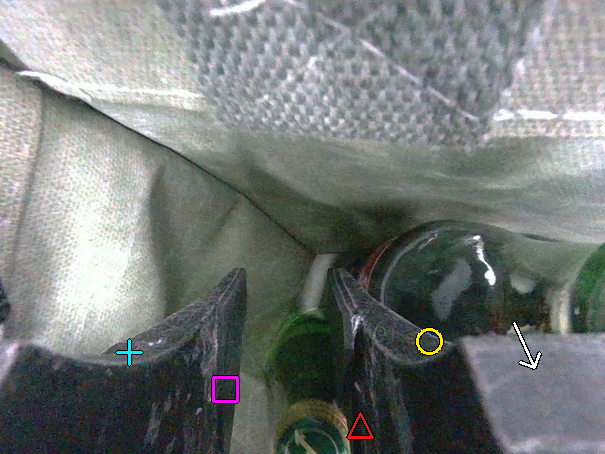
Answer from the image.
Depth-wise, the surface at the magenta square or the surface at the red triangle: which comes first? surface at the red triangle
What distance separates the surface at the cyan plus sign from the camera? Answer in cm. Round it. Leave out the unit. 7
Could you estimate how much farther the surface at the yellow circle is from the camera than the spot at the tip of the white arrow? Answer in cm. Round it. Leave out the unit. 4
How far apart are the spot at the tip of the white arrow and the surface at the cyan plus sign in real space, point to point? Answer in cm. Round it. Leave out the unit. 7
